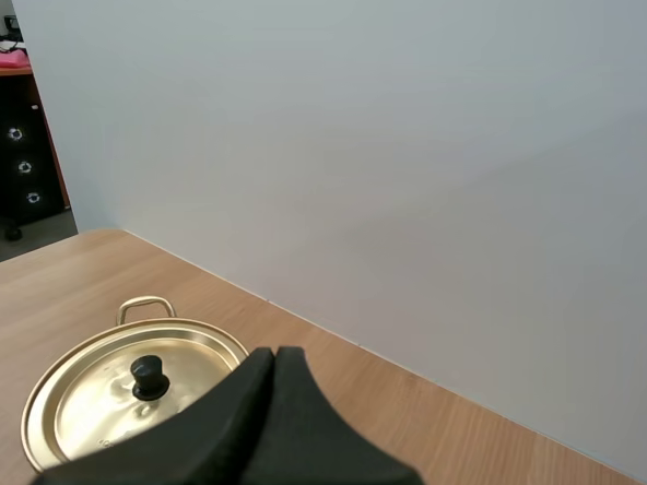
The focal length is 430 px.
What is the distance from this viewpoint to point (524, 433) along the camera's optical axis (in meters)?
0.412

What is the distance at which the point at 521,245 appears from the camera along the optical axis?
1.162 feet

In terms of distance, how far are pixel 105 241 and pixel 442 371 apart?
0.534m

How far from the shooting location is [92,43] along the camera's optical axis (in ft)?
1.830

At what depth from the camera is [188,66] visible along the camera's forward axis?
481mm

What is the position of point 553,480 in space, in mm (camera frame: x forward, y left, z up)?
(370, -206, -213)

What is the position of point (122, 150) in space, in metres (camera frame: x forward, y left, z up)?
(0.617, 0.291, 0.134)

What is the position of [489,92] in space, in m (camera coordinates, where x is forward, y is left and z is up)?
(0.323, -0.127, 0.115)

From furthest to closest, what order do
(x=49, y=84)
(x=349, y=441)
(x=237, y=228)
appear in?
(x=49, y=84), (x=237, y=228), (x=349, y=441)

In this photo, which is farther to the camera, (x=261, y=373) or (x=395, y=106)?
(x=395, y=106)

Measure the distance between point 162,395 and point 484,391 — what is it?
31.1 centimetres

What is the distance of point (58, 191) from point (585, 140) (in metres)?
1.971

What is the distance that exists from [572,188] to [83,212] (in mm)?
759

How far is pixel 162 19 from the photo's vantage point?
474mm

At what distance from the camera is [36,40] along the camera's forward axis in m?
0.625

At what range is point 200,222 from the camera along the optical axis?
1.912ft

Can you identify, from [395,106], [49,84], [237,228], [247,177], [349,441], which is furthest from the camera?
[49,84]

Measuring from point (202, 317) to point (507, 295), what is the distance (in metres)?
0.352

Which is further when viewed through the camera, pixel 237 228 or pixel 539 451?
pixel 237 228

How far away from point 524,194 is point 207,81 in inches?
13.86

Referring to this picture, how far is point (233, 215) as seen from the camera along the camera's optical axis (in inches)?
21.28

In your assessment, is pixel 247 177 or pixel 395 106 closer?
pixel 395 106

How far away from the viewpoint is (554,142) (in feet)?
1.023
